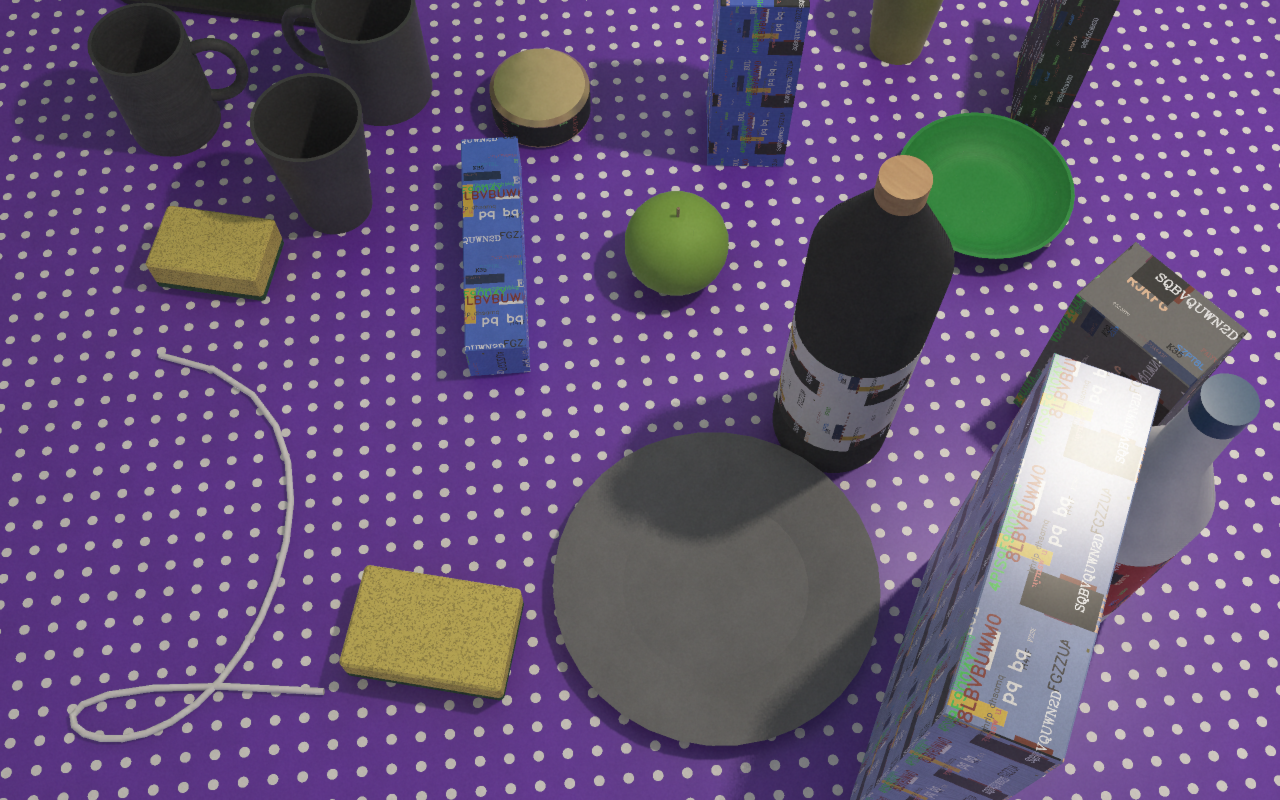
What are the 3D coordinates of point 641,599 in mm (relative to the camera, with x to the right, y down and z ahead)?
(1, 142, 927)

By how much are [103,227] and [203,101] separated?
0.435ft

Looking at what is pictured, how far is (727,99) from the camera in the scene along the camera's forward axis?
1024mm

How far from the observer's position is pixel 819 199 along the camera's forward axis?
1087 mm

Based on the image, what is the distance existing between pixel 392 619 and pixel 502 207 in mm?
339

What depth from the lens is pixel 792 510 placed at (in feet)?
3.127

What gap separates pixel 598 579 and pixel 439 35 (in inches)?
21.03

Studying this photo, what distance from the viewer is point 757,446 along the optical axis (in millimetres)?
969

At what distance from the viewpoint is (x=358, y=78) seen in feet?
3.493

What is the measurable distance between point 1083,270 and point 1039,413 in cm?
45.3

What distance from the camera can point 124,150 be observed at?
43.55 inches

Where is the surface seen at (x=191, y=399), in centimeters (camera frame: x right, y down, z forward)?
(-34.6, 0.0, 100.1)

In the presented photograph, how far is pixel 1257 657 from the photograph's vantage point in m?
0.914

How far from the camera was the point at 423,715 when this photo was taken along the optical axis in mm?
894

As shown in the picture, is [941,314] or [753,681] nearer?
[753,681]

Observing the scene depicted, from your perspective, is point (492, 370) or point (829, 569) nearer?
point (829, 569)

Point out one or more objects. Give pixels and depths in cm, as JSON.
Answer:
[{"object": "box", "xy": [1014, 598], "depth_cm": 60.5}, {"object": "mug", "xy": [168, 91], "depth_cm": 103.9}]
